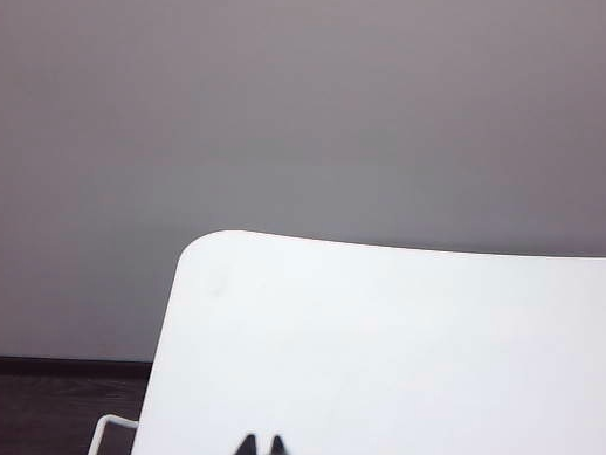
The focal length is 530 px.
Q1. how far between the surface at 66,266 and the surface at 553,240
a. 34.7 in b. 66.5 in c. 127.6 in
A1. a

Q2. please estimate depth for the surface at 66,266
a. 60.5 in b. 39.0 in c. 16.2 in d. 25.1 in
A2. b

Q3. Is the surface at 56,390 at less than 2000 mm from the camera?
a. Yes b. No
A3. a

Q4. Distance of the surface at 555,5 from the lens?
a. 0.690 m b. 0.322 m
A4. a

